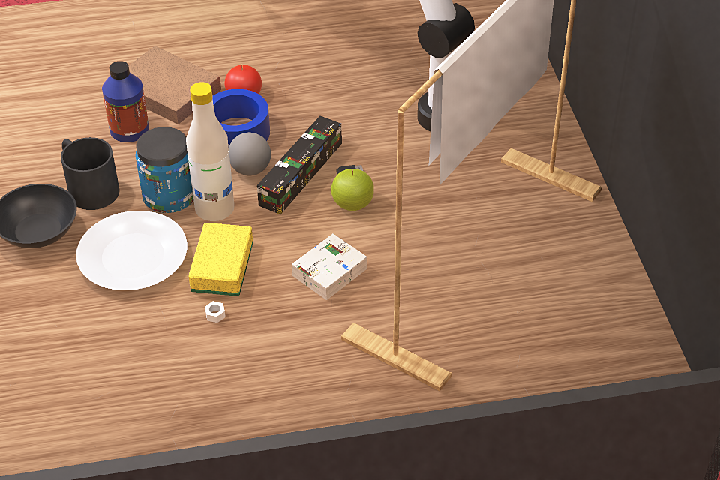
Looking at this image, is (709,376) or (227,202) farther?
(227,202)

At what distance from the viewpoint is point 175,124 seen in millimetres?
2155

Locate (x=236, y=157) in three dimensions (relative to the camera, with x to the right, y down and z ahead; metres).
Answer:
(-0.188, -0.125, 2.026)

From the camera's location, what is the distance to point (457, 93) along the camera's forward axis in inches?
62.76

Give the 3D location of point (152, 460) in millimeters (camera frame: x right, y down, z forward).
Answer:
(-244, 259, 1562)

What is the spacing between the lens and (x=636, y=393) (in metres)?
1.627

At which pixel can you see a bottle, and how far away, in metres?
(208, 158), 1.908 metres

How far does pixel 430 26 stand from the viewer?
2001mm

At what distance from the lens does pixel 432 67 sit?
6.782 feet

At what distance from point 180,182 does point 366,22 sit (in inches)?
21.85

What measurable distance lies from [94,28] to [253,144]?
0.492 m

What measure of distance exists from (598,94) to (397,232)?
0.553 meters

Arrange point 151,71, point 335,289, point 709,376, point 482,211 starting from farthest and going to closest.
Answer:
point 151,71
point 482,211
point 335,289
point 709,376

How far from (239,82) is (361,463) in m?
0.773

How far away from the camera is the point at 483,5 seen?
2.378 m

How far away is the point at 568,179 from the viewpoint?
6.694 ft

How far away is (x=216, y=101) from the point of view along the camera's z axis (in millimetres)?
2120

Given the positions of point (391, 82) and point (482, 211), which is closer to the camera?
point (482, 211)
